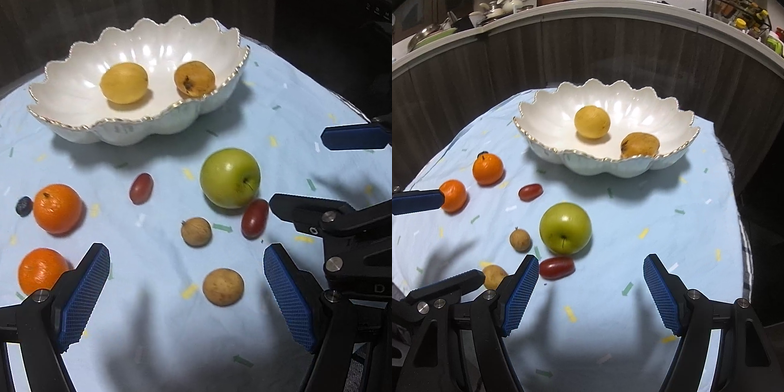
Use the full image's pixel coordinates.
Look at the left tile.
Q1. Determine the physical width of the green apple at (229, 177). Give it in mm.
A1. About 48 mm.

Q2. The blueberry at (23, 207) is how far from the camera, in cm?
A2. I'd say 21.4 cm.

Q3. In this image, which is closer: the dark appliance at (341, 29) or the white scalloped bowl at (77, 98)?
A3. The white scalloped bowl is closer to the camera.

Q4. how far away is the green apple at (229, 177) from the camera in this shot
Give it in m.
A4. Somewhere near 0.175 m.

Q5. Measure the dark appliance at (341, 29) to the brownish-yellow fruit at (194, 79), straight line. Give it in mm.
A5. It's about 516 mm.

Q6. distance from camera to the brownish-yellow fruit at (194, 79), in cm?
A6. Approximately 26.0 cm.

